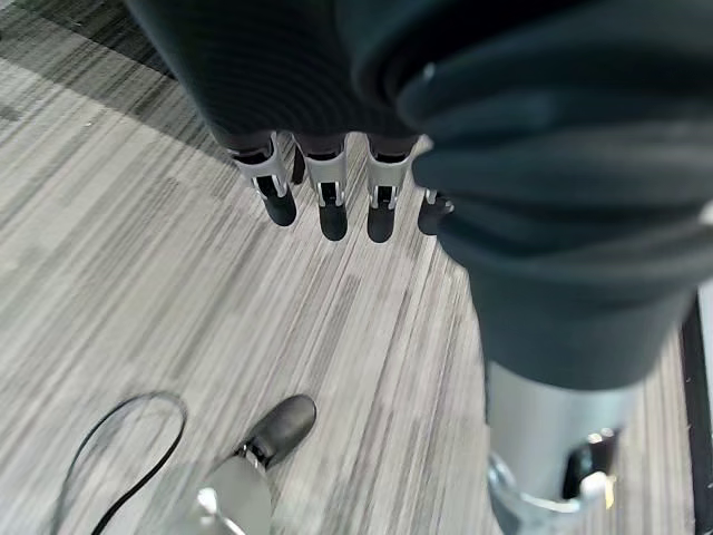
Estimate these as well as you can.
The spot at (476,303) appears at a camera distance of 82 millimeters.
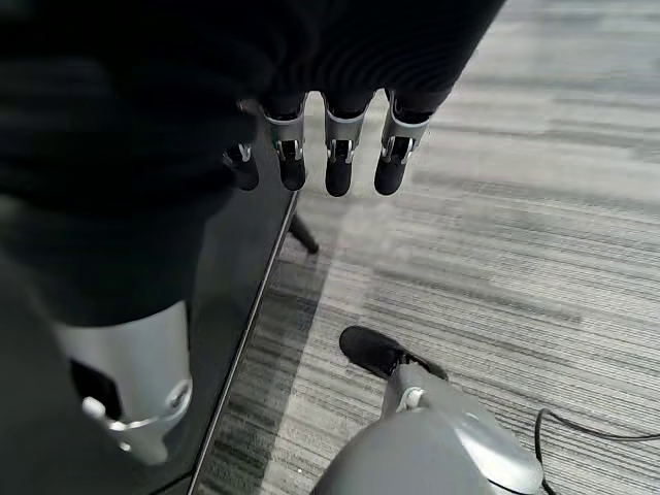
The spot at (474,243) appears at a camera distance of 598 millimeters.
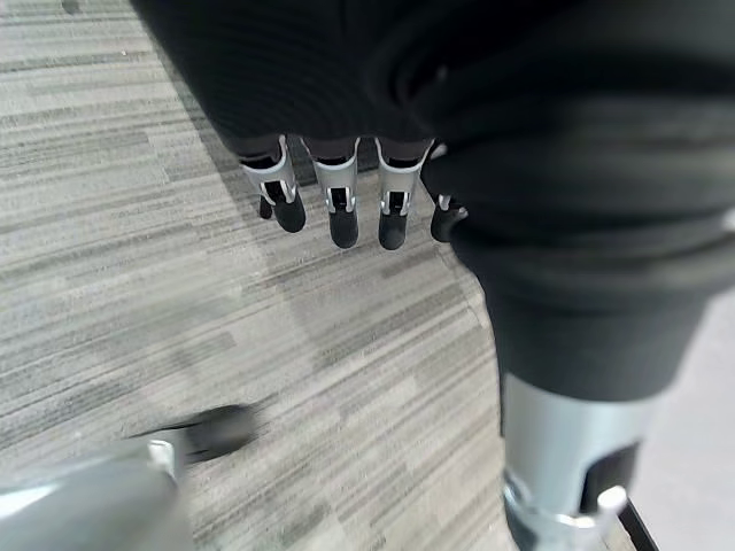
The spot at (361,421) appears at a camera distance of 671 millimeters.
